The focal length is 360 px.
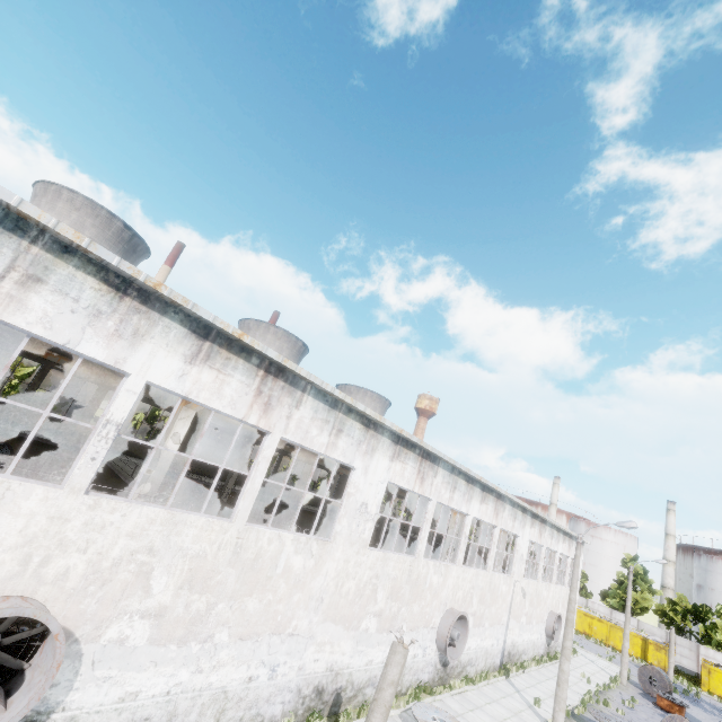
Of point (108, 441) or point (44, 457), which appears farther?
point (44, 457)

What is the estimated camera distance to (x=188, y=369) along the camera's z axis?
907 centimetres

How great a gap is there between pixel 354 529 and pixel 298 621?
3.27 metres

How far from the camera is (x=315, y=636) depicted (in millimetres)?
12039

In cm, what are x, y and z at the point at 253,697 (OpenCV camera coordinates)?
(-311, 971, 1041)

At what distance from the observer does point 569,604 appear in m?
18.5

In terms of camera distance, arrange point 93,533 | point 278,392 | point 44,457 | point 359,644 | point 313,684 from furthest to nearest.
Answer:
point 44,457 → point 359,644 → point 313,684 → point 278,392 → point 93,533

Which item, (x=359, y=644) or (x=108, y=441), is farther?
(x=359, y=644)

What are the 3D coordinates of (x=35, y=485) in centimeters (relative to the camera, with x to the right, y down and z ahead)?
(-636, 244, 705)

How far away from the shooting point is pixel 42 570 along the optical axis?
7.11 meters

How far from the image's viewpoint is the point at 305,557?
11.7 m

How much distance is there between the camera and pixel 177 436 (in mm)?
11664

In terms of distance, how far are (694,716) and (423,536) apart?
103 ft

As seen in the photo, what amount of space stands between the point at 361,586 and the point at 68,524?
1008 cm

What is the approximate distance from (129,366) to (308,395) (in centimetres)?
516

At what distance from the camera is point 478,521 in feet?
148

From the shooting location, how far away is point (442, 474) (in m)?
17.7

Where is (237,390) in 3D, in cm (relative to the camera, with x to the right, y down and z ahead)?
(-342, 83, 1001)

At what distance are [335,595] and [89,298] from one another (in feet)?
38.8

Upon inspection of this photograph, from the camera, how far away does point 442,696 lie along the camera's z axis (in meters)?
16.5

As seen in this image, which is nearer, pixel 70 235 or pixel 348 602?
pixel 70 235

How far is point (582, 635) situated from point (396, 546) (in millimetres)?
25880

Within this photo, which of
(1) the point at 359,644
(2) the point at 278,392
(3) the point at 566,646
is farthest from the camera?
(3) the point at 566,646
